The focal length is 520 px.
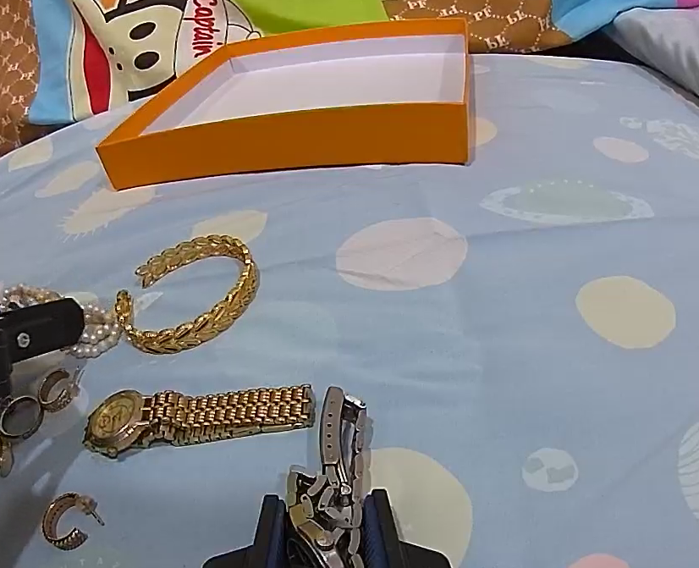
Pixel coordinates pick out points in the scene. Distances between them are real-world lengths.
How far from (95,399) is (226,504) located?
71mm

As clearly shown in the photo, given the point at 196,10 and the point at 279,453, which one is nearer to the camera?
the point at 279,453

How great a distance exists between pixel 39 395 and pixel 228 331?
80 mm

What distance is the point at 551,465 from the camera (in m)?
0.12

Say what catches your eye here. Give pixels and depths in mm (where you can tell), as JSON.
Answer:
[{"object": "silver watch", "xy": [336, 493], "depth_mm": 115}, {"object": "gold watch", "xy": [195, 416], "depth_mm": 147}, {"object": "single gold hoop earring", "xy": [68, 517]}]

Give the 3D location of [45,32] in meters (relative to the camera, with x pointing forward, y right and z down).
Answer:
(0.490, -0.342, -0.314)

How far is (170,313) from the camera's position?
0.624ft

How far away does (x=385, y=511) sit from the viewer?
0.330 ft

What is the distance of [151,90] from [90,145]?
0.13m

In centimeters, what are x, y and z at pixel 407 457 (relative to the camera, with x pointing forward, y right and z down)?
(13.0, 1.5, 4.4)

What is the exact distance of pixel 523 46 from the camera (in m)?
0.40

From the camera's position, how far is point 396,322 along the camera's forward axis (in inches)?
6.65

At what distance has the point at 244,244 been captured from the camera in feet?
0.69

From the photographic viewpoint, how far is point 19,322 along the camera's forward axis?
0.15 m

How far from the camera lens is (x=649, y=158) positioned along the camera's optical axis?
23.4 cm

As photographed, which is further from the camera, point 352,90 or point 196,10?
point 196,10

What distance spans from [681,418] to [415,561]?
0.09 metres

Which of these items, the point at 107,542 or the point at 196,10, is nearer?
the point at 107,542
